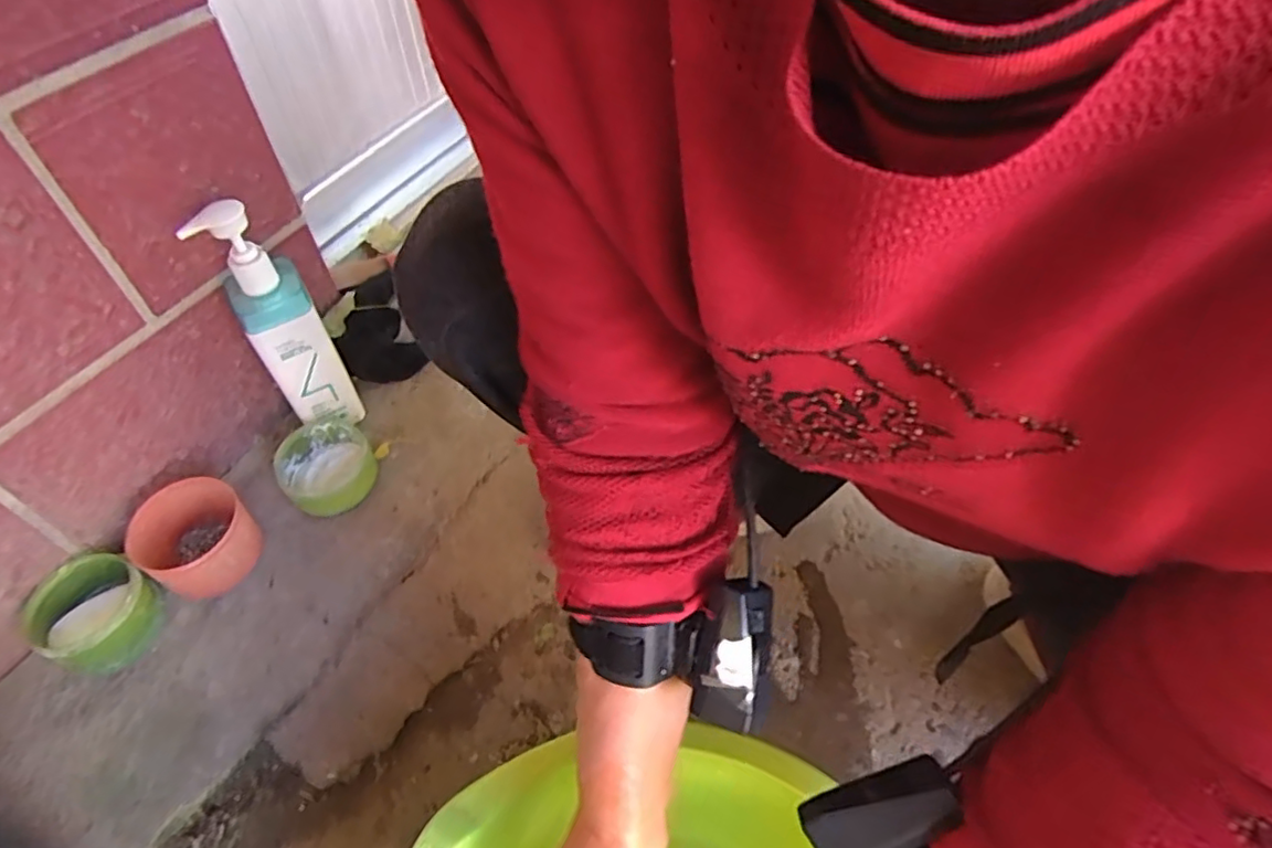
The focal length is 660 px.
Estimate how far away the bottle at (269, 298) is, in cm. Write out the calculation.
Edge pixels: (205, 206), (351, 422)
Actual span ≈ 27.4 cm
Apparent span = sqrt((351 - 205)^2 + (422 - 206)^2) = 261 px
Depth = focal length * actual span / apparent span = 660 * 27.4 / 261 = 69.3 cm
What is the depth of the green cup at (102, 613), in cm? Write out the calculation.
Edge pixels: (20, 613), (165, 613)
Actual span ≈ 14.0 cm
Apparent span = 165 - 20 = 145 px
Depth = focal length * actual span / apparent span = 660 * 14.0 / 145 = 63.7 cm
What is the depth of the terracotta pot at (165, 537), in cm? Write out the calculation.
Edge pixels: (234, 490), (149, 576)
Actual span ≈ 12.2 cm
Apparent span = sqrt((234 - 149)^2 + (576 - 490)^2) = 121 px
Depth = focal length * actual span / apparent span = 660 * 12.2 / 121 = 66.5 cm
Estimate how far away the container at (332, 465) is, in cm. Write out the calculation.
Edge pixels: (282, 491), (369, 441)
Actual span ≈ 11.1 cm
Apparent span = sqrt((369 - 282)^2 + (491 - 441)^2) = 100 px
Depth = focal length * actual span / apparent span = 660 * 11.1 / 100 = 73.3 cm
